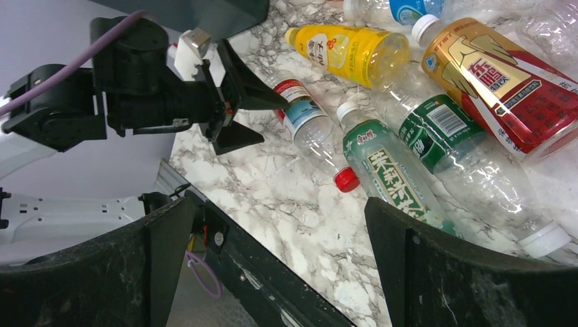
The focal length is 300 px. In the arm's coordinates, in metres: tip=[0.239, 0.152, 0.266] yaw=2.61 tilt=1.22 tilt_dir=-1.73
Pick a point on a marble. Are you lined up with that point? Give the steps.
Marble: pixel (283, 201)
Spot straight below the gripper: (430, 209)
Offset right in the picture ≈ -0.252 m
Offset up in the picture ≈ 0.025 m
Picture right, in the arm's axes = (cos(yaw), sin(yaw)) = (cos(2.61), sin(2.61)) = (-0.862, 0.507)
Picture up, in the arm's axes = (-sin(yaw), cos(yaw)) = (-0.507, -0.862)
Move = offset right × picture right + offset up × picture up = -0.252 × (-0.862, 0.507) + 0.025 × (-0.507, -0.862) = (0.205, -0.149) m
Target = tip + move = (0.239, 0.152) + (0.205, -0.149) = (0.444, 0.003) m
Distance to move = √(0.205² + (-0.149)²) = 0.253 m
Lined up (within 0.02 m)? 0.253 ≥ 0.02, so no
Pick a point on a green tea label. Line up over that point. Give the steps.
Green tea label: pixel (438, 125)
Spot straight below the gripper: (430, 209)
Offset right in the picture ≈ 0.023 m
Offset up in the picture ≈ 0.079 m
Picture right, in the arm's axes = (cos(yaw), sin(yaw)) = (cos(2.61), sin(2.61)) = (-0.862, 0.507)
Picture up, in the arm's axes = (-sin(yaw), cos(yaw)) = (-0.507, -0.862)
Move = offset right × picture right + offset up × picture up = 0.023 × (-0.862, 0.507) + 0.079 × (-0.507, -0.862) = (-0.060, -0.056) m
Target = tip + move = (0.239, 0.152) + (-0.060, -0.056) = (0.179, 0.096) m
Distance to move = √((-0.060)² + (-0.056)²) = 0.082 m
Lined up before moving (within 0.02 m)? 0.082 ≥ 0.02, so no
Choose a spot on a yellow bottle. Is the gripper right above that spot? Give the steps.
Yellow bottle: pixel (358, 52)
Spot straight below the gripper: (430, 209)
Offset right in the picture ≈ -0.052 m
Offset up in the picture ≈ 0.183 m
Picture right, in the arm's axes = (cos(yaw), sin(yaw)) = (cos(2.61), sin(2.61)) = (-0.862, 0.507)
Picture up, in the arm's axes = (-sin(yaw), cos(yaw)) = (-0.507, -0.862)
Move = offset right × picture right + offset up × picture up = -0.052 × (-0.862, 0.507) + 0.183 × (-0.507, -0.862) = (-0.048, -0.184) m
Target = tip + move = (0.239, 0.152) + (-0.048, -0.184) = (0.191, -0.032) m
Distance to move = √((-0.048)² + (-0.184)²) = 0.190 m
Lined up (within 0.02 m)? 0.190 ≥ 0.02, so no
